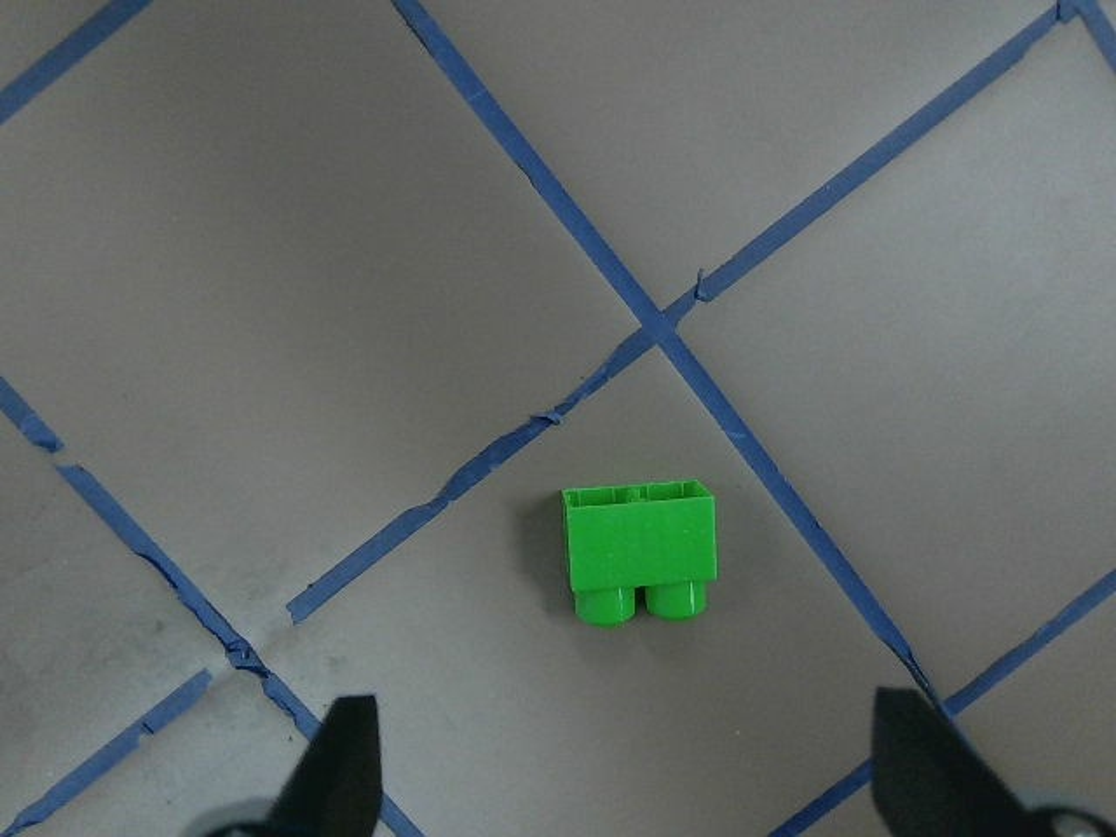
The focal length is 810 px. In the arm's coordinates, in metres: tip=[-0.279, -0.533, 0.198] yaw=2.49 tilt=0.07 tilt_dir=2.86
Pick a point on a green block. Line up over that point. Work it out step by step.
Green block: at (649, 532)
Going straight down, the gripper lands at: (563, 521)
Error right in the image ≈ 0.036 m
Error up in the image ≈ -0.006 m
Image right, in the arm's axes = (cos(yaw), sin(yaw)) = (cos(2.49), sin(2.49)) = (-0.795, 0.606)
Image up, in the arm's axes = (-sin(yaw), cos(yaw)) = (-0.606, -0.795)
Move = error right · image right + error up · image up = 0.036 · (-0.795, 0.606) + (-0.006) · (-0.606, -0.795) = (-0.025, 0.027) m
Goal = tip + move = (-0.279, -0.533) + (-0.025, 0.027) = (-0.304, -0.506) m
Length of the move = √((-0.025)² + 0.027²) = 0.037 m
Lined up before the move (within 0.02 m)? 0.037 ≥ 0.02, so no
